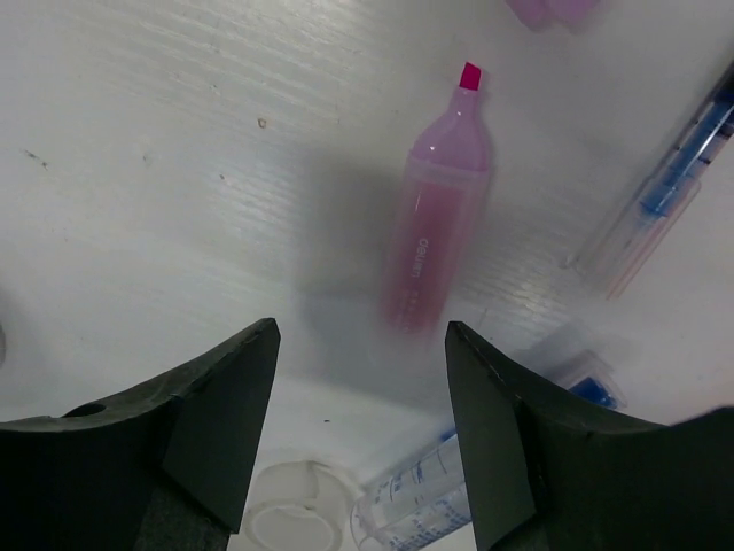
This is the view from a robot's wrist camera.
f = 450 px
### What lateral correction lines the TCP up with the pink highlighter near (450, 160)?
27 mm right

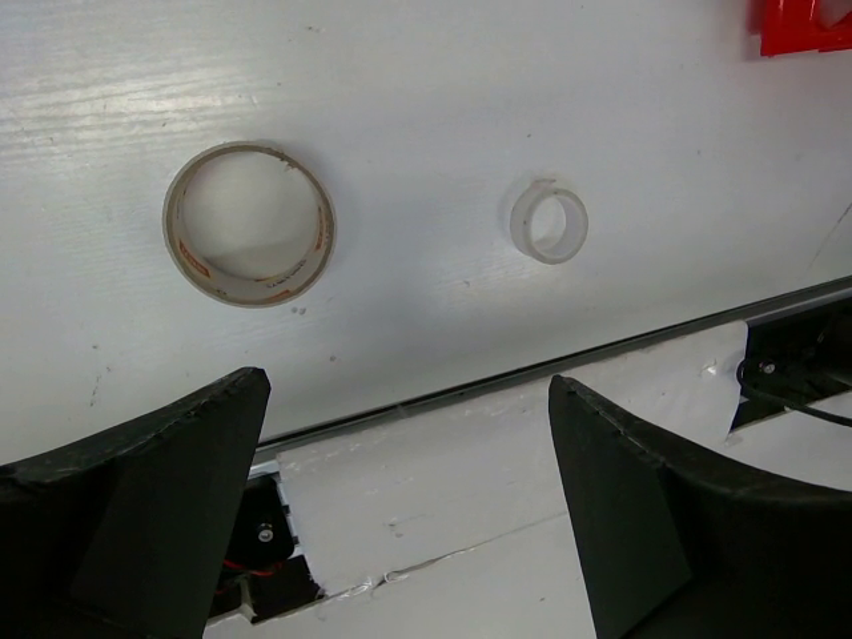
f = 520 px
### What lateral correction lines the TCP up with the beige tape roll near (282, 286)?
76 mm left

